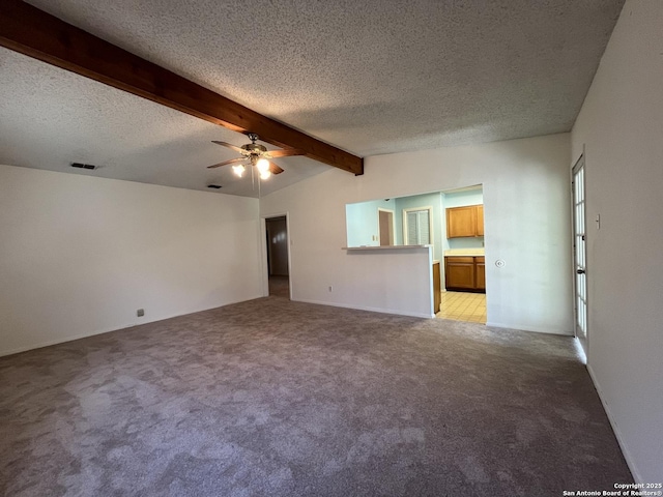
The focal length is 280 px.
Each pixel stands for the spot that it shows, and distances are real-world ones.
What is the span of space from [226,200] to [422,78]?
4.96 metres

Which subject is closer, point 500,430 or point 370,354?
point 500,430

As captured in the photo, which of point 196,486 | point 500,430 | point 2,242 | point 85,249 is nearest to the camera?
point 196,486

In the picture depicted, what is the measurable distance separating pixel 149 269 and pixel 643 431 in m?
5.91

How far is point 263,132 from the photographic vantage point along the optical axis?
10.0 feet

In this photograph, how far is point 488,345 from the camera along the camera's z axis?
10.4ft

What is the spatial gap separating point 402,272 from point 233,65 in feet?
12.1

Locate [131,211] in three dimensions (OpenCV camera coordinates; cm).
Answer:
(-340, -62, 468)

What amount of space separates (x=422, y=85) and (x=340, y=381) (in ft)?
8.85

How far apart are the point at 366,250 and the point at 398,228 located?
2526mm

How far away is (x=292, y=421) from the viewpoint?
6.41ft

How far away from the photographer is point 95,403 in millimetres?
2307

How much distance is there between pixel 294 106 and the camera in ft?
9.20

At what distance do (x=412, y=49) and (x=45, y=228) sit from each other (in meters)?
5.07

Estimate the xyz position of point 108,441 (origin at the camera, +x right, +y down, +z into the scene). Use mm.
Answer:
(-1483, 1284, 1833)

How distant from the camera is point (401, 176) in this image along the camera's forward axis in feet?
14.8

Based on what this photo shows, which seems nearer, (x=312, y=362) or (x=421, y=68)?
(x=421, y=68)

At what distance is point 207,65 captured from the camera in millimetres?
2127

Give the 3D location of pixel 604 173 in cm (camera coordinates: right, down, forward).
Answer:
(189, -52, 191)

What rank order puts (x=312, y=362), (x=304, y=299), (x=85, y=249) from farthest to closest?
(x=304, y=299) > (x=85, y=249) > (x=312, y=362)

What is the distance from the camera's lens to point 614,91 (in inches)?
65.7

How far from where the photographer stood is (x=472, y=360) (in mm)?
2793

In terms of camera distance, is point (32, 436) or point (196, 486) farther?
point (32, 436)
